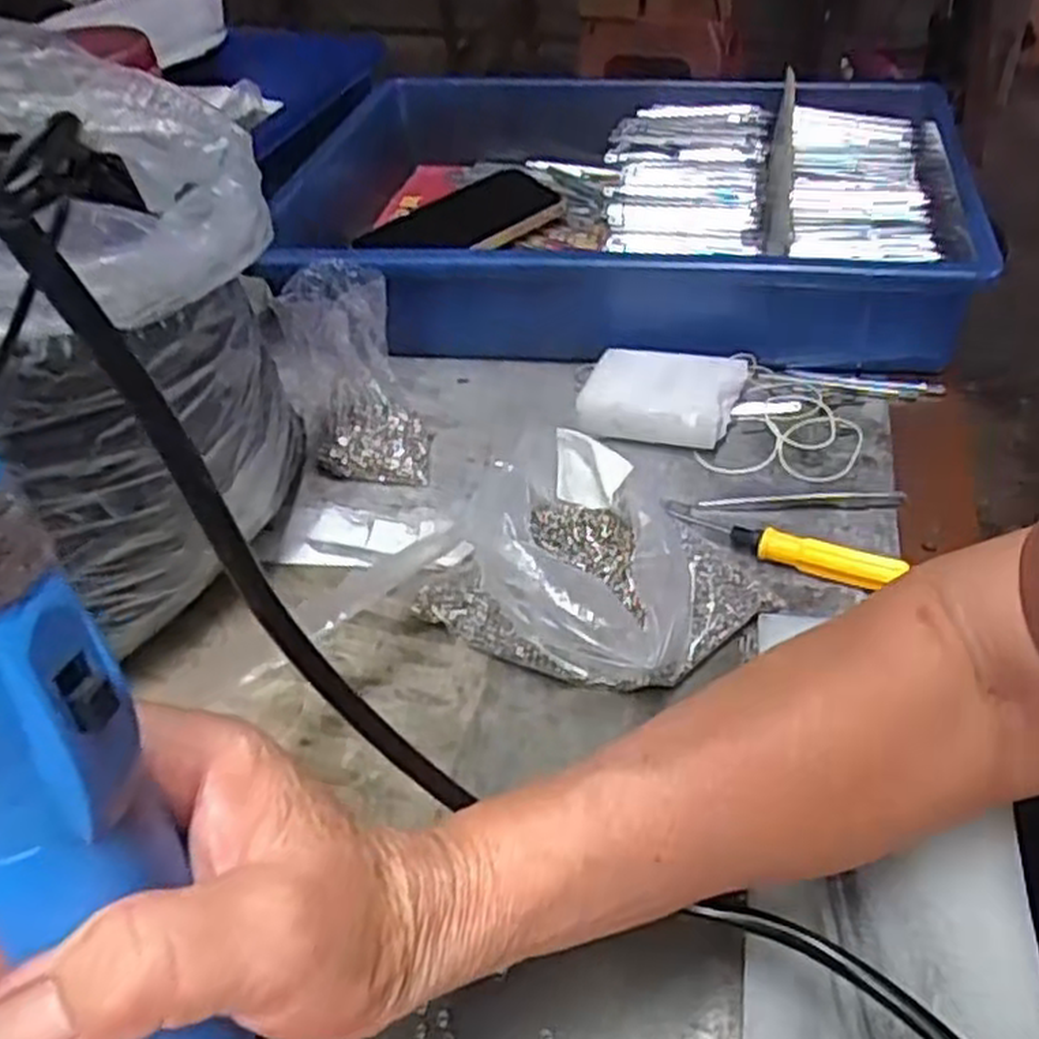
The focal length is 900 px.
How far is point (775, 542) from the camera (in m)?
0.422
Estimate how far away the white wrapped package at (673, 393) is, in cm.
51.1
